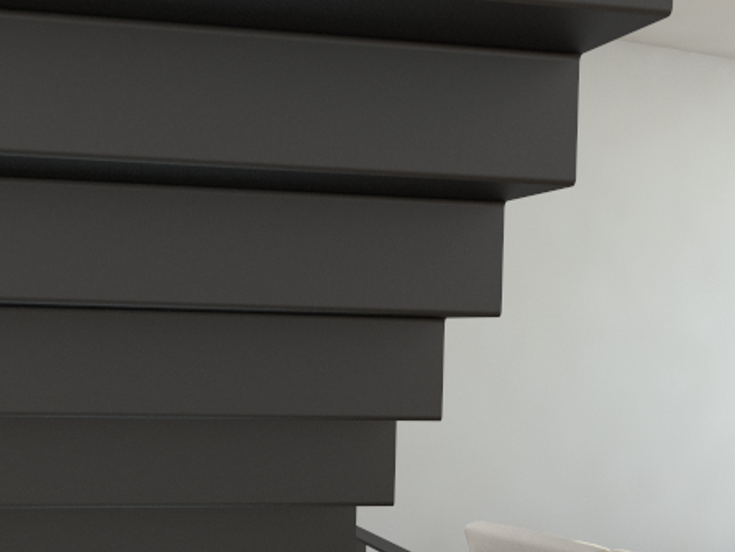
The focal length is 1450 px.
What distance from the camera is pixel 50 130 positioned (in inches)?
66.9

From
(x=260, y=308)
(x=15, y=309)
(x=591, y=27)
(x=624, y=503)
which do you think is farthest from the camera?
(x=624, y=503)

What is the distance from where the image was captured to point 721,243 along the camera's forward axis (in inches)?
258

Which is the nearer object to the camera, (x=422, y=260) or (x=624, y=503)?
(x=422, y=260)

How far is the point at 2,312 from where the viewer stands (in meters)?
2.15

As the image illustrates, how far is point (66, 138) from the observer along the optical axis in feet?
5.59

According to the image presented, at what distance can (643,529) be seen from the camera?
628 cm

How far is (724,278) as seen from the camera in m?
6.56

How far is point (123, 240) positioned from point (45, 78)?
12.7 inches

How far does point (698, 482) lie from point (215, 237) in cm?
486

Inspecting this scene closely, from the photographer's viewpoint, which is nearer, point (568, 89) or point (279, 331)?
point (568, 89)

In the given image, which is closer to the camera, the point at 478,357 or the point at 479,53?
the point at 479,53

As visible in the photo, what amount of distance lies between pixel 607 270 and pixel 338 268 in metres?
4.28

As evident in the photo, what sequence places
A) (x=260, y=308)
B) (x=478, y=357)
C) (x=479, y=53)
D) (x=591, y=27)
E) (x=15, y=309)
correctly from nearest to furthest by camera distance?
(x=591, y=27), (x=479, y=53), (x=260, y=308), (x=15, y=309), (x=478, y=357)

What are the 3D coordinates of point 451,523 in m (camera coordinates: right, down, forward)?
(0.34, 0.98, 5.75)

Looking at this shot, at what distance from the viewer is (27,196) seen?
6.33 ft

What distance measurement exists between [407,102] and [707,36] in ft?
15.1

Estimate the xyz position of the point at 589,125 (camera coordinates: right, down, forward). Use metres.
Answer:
(0.93, -0.62, 6.16)

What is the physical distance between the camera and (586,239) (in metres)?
6.14

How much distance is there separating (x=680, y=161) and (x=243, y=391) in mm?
4507

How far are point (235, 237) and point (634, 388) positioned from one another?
4496mm

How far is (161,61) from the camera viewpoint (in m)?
1.74

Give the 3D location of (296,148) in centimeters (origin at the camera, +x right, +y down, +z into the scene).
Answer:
(-9, -15, 178)
